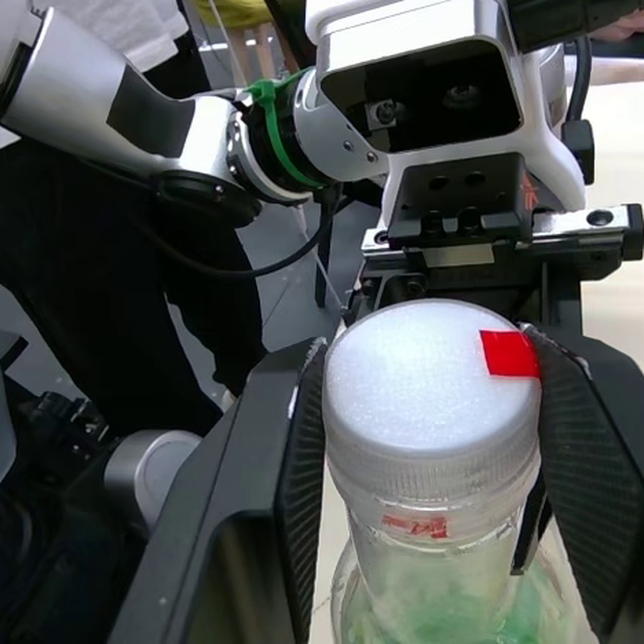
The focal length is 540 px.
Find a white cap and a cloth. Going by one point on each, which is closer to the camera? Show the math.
White cap: at (431, 396), depth ≈ 8.6 cm
Cloth: at (136, 17), depth ≈ 58.8 cm
Comparison: 8.6 < 58.8
Answer: white cap
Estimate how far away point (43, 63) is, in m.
0.251
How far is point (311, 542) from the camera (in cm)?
7.6
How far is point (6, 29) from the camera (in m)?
0.240
